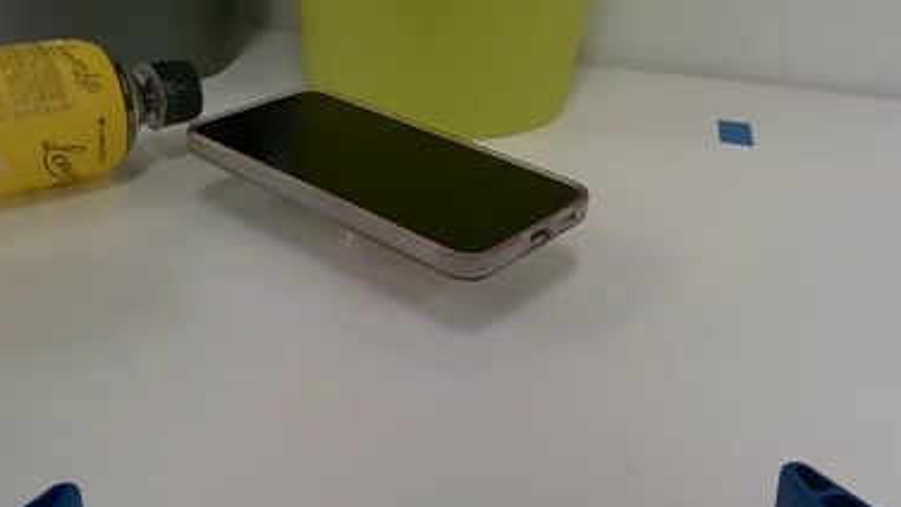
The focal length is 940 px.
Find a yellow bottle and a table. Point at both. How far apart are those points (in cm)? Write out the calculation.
Yellow bottle: at (8, 125), depth ≈ 38.2 cm
Table: at (460, 491), depth ≈ 27.2 cm
Gap across the image ≈ 21.7 cm
Depth gap = 38.2 - 27.2 = 11.0 cm
Total distance = sqrt(gap across the image^2 + depth gap^2) = sqrt(21.7^2 + 11.0^2) = 24.3 cm
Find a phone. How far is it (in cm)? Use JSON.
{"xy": [390, 178], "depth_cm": 36.8}
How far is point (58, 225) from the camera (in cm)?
40.0
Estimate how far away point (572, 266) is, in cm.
39.4
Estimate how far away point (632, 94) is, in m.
0.597
